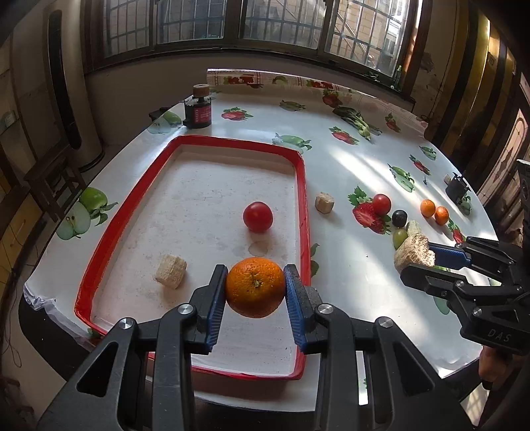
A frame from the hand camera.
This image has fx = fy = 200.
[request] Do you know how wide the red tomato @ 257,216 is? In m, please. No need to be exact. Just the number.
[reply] 0.03
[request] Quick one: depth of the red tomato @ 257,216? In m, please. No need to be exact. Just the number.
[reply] 0.21
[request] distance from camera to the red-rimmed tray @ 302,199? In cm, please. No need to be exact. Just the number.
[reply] 24
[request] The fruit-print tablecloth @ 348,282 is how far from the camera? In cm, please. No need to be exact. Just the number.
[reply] 20
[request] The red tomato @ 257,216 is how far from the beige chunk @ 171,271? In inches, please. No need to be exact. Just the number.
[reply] 4
